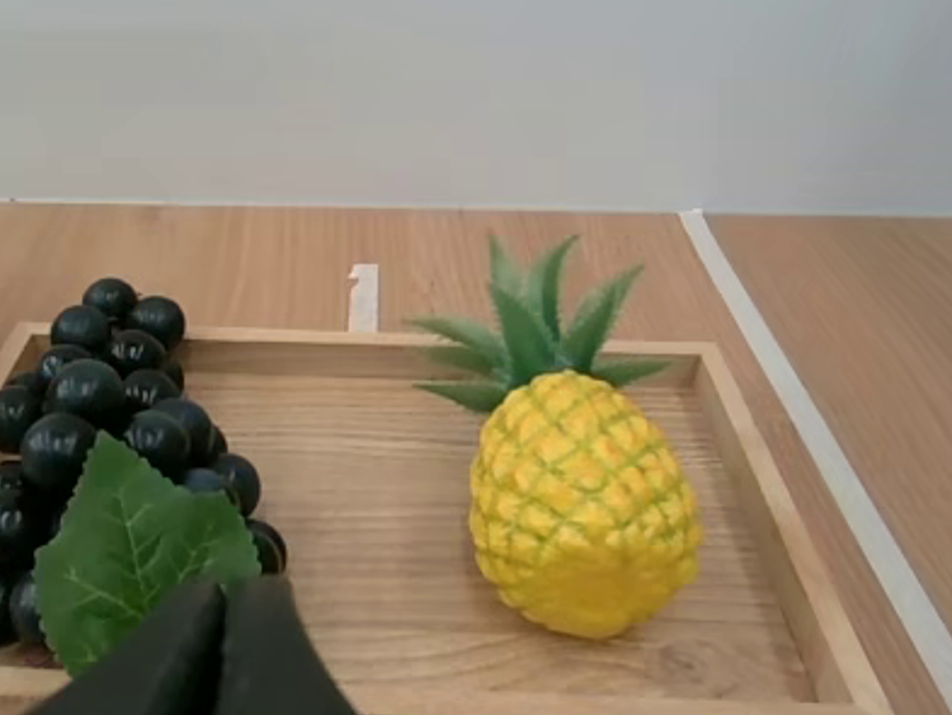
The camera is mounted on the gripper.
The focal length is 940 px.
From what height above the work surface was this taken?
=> 220 mm
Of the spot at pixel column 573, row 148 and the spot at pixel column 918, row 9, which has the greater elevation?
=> the spot at pixel column 918, row 9
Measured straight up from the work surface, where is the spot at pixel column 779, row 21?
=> 97 mm
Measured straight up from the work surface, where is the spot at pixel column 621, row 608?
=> 33 mm
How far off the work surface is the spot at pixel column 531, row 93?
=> 61 mm
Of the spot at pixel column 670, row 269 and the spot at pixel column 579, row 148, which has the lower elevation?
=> the spot at pixel column 670, row 269
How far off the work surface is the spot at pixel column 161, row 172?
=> 16 mm
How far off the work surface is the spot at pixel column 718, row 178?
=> 19 mm
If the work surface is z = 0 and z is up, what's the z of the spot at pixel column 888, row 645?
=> 0 mm
